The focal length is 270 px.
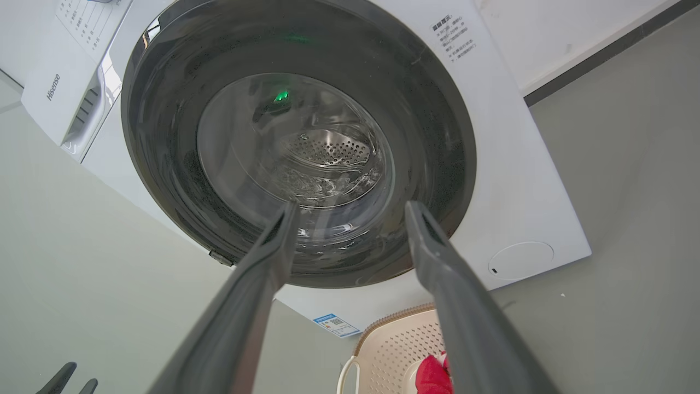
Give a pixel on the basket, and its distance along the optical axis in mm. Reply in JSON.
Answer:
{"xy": [396, 345], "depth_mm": 573}

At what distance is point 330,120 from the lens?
15.92 inches

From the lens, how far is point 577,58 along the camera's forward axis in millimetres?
801

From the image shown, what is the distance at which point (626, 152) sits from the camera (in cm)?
57.5

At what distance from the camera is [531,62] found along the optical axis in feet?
2.710

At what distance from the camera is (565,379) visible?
1.342ft

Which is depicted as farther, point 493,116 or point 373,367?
point 373,367

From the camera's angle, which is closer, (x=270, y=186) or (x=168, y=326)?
(x=270, y=186)

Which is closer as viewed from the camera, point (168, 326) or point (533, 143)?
point (533, 143)

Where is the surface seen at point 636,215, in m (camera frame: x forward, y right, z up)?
(0.484, 0.542, -0.043)

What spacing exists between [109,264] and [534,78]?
1.688m

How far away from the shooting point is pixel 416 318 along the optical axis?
0.525 m

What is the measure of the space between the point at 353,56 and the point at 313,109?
0.125 m

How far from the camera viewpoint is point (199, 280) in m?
1.131

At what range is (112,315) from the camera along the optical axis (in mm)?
1101

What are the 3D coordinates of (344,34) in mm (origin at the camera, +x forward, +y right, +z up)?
(263, -4, 156)

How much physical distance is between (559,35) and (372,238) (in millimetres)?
853

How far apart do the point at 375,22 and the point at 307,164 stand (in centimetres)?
26.3
